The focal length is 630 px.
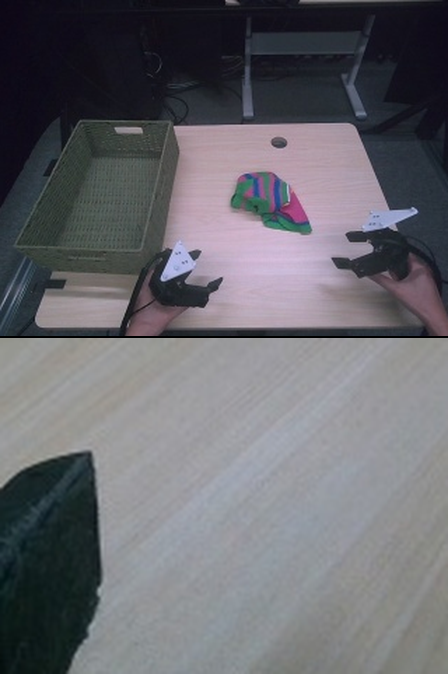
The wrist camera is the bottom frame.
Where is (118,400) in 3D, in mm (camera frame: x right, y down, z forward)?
(-32, -33, 193)

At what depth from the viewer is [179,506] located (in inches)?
6.75

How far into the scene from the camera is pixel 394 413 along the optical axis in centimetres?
18.5

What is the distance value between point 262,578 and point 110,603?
3.8 cm

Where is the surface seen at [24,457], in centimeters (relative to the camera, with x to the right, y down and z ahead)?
(-5.7, -1.4, 18.2)

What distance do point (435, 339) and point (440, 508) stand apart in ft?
0.220

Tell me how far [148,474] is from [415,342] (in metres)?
0.099

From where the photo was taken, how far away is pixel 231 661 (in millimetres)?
148

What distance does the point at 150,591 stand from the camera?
0.519 ft

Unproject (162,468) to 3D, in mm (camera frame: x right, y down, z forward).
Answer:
(-17, -11, 178)

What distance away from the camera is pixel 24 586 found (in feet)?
0.245

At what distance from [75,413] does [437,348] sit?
0.118 metres

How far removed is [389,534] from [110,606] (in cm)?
7.3

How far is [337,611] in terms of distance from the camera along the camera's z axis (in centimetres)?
15.3

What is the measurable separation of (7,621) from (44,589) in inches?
0.40

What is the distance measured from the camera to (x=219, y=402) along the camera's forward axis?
7.49 inches

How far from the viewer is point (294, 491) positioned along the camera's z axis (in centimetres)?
17.2

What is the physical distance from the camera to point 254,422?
186 mm
